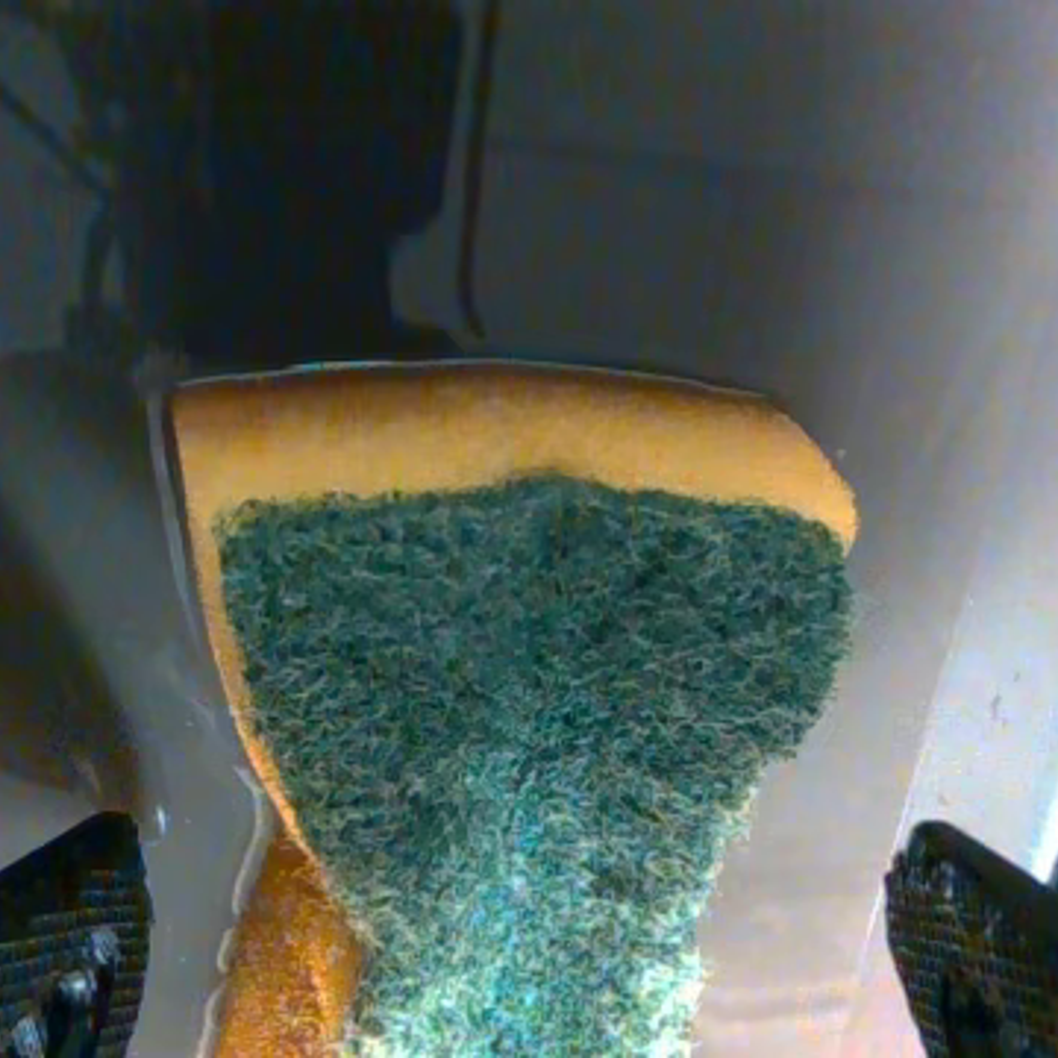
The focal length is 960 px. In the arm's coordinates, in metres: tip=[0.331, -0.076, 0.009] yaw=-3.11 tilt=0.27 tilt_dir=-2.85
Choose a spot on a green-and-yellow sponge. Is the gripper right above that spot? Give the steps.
Green-and-yellow sponge: pixel (530, 706)
Where the gripper would land: (515, 868)
Error right in the picture ≈ 0.000 m
Error up in the picture ≈ 0.022 m
Picture right, in the arm's axes = (cos(yaw), sin(yaw)) = (cos(-3.11), sin(-3.11)) = (-1.000, -0.032)
Picture up, in the arm's axes = (-sin(yaw), cos(yaw)) = (0.032, -1.000)
Move = error right * picture right + error up * picture up = 0.000 * (-1.000, -0.032) + 0.022 * (0.032, -1.000) = (0.001, -0.022) m
New position = tip + move = (0.331, -0.076) + (0.001, -0.022) = (0.332, -0.098) m
Length of the move = sqrt(0.001^2 + (-0.022)^2) = 0.022 m
Lined up (within 0.02 m)? 0.022 >= 0.02, so no
